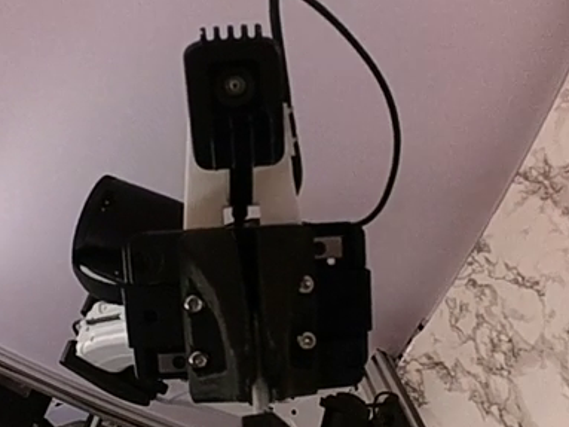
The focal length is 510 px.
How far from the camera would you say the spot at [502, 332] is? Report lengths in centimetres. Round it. The spot at [502, 332] sits about 57 cm away.
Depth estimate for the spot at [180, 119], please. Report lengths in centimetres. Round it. About 70 cm from the camera.
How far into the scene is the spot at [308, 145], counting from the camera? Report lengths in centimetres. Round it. 73 cm, roughly.
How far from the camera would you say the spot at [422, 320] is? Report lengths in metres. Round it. It's 0.80 m away.
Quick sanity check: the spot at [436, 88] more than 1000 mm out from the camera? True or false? False.
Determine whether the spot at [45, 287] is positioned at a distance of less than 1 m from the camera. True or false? True.
